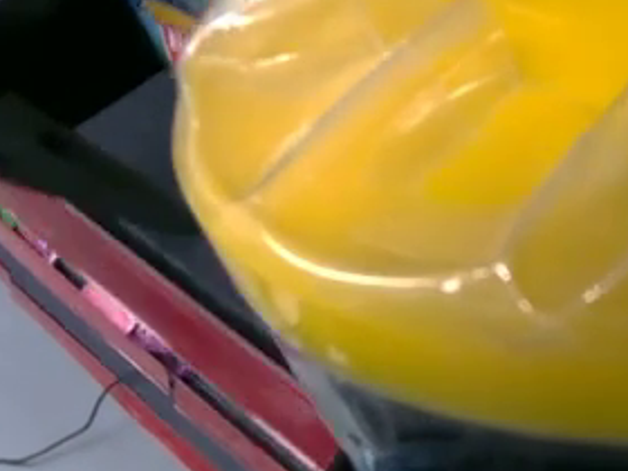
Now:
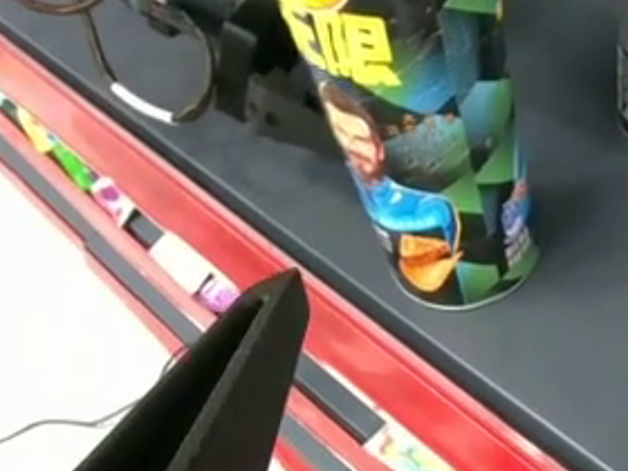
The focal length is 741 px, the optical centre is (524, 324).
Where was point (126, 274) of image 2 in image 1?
[56, 309]
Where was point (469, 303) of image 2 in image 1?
hidden
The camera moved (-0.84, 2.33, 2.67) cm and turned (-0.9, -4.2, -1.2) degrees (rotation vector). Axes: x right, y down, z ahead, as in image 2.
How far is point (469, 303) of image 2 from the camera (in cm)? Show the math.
In image 1: hidden, so can't triangulate
Depth by eye ≈ 30.7 cm
